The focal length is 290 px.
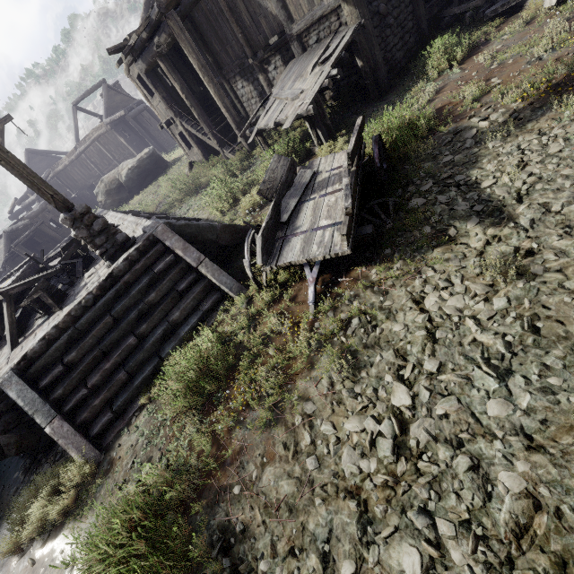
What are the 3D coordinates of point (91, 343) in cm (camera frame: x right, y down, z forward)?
(-363, 106, 534)

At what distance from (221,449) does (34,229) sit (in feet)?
82.4

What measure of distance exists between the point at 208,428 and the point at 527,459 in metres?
3.47

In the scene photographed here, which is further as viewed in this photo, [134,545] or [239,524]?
[134,545]

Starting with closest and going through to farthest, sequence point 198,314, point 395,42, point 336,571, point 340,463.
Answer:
point 336,571 → point 340,463 → point 198,314 → point 395,42

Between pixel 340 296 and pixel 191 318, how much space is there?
3.05 meters

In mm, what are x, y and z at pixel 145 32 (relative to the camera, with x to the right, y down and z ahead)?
(-5060, -9109, 10281)

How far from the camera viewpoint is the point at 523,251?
10.5 ft

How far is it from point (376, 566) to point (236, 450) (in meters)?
1.84

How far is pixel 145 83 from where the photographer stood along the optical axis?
1434 centimetres

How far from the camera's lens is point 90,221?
19.0 ft

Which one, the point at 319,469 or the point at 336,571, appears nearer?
the point at 336,571

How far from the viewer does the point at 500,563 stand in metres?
1.91

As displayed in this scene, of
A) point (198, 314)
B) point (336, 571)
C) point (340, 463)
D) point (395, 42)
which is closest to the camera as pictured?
point (336, 571)

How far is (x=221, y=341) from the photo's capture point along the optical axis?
4.98 m

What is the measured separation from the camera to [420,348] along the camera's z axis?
3121 mm

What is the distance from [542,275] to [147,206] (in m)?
16.6

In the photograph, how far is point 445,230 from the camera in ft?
13.1

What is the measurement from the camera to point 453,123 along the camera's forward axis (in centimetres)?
562

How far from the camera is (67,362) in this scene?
5.18 meters

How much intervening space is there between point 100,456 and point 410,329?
17.2 feet

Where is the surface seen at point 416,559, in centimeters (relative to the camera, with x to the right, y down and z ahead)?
(95, 200, 211)

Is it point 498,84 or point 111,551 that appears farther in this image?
point 498,84
